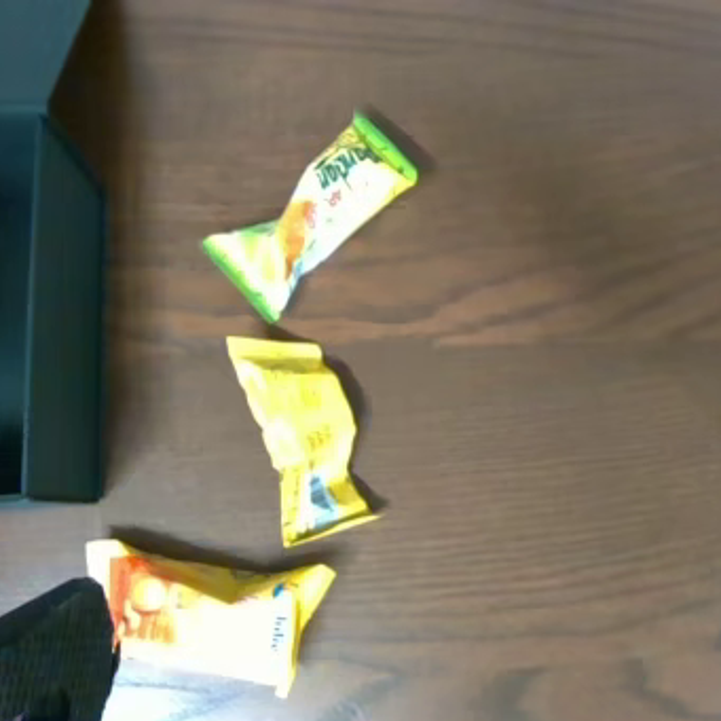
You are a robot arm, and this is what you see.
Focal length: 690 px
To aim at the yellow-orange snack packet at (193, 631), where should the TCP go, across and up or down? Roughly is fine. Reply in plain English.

12 cm to the left and 17 cm down, then it's aligned.

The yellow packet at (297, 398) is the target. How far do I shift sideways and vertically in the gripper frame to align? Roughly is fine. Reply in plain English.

The in-plane displacement from the gripper axis to the yellow packet at (297, 398) amounts to 7 cm to the left and 9 cm down.

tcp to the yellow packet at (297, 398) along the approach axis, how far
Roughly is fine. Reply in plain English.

Still 24 cm.

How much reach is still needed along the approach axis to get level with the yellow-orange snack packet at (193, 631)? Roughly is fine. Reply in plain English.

The yellow-orange snack packet at (193, 631): 17 cm.

